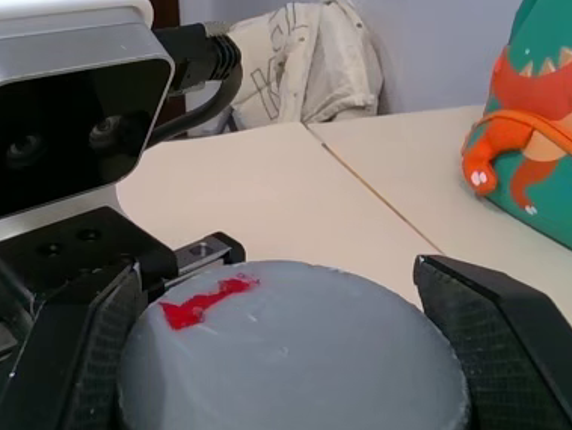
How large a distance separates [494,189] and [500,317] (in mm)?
485

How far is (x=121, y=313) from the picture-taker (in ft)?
0.277

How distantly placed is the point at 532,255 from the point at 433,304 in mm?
427

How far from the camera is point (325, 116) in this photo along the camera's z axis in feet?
4.267

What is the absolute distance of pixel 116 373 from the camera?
0.259 feet

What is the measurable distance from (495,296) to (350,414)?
24 mm

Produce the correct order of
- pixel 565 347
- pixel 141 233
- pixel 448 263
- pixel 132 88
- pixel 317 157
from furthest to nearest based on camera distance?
pixel 317 157 → pixel 141 233 → pixel 132 88 → pixel 448 263 → pixel 565 347

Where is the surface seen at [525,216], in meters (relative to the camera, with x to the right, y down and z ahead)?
(0.197, 0.002, 0.511)

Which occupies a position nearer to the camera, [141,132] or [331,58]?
[141,132]

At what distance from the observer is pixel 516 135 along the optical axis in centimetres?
52.1

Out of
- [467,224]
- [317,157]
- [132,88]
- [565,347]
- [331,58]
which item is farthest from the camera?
[331,58]

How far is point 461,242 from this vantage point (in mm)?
502

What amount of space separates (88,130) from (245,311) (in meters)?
0.056

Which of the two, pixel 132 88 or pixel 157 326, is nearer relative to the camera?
pixel 157 326

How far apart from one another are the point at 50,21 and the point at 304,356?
0.074 meters

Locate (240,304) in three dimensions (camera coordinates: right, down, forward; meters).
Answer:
(-0.007, 0.013, 0.088)

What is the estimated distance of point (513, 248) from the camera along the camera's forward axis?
1.631 ft

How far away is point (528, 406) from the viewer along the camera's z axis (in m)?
0.068

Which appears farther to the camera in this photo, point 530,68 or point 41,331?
point 530,68

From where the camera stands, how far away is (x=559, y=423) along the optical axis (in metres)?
0.062

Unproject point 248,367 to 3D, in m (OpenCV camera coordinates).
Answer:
(-0.005, 0.020, 0.077)

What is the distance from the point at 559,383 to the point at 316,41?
1.378 metres

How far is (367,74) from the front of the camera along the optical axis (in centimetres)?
128.3
